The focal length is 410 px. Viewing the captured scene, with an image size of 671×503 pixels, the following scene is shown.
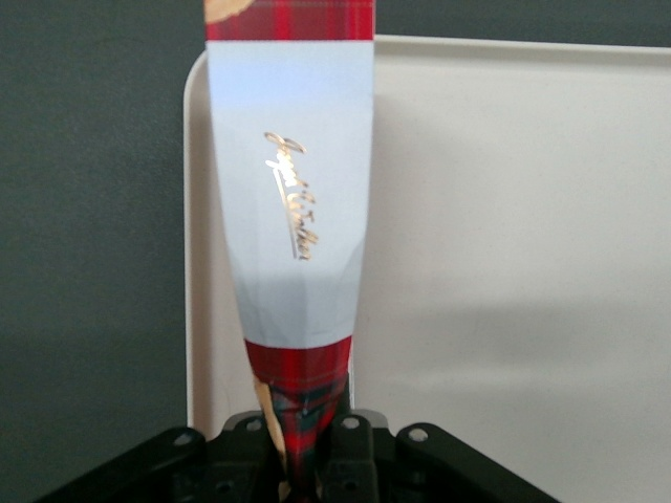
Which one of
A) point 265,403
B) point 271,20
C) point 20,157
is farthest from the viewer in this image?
point 20,157

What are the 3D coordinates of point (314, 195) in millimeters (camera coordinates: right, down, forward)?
(-5, -14, 91)

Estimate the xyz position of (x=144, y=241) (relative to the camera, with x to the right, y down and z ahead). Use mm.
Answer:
(-98, -8, 204)

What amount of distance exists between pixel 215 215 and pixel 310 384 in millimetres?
128

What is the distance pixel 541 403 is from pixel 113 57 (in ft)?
0.950

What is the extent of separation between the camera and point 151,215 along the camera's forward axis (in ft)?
0.669

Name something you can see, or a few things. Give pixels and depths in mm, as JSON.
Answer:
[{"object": "red cookie box", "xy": [289, 199], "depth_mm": 90}]

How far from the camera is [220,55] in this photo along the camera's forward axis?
8.2 cm

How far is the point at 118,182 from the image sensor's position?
0.202 meters

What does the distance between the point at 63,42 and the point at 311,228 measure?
19.1 cm

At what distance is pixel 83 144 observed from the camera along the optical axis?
200 mm

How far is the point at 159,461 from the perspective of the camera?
0.100 meters

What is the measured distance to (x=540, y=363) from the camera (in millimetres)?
226

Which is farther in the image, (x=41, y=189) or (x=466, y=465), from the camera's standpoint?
(x=41, y=189)

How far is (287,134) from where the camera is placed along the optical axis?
0.087 meters

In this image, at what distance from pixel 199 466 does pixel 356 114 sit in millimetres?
96

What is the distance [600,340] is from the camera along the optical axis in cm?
22.8

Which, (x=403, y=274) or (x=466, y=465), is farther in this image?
(x=403, y=274)
